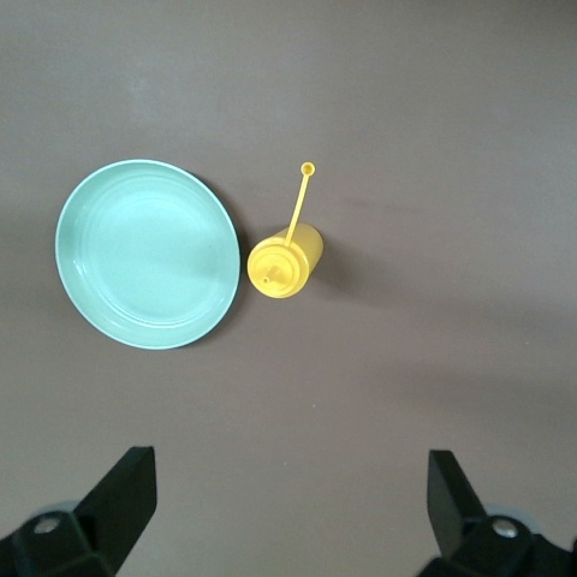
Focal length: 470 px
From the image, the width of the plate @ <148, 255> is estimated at 19.7 centimeters.
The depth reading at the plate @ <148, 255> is 50.2 centimeters.
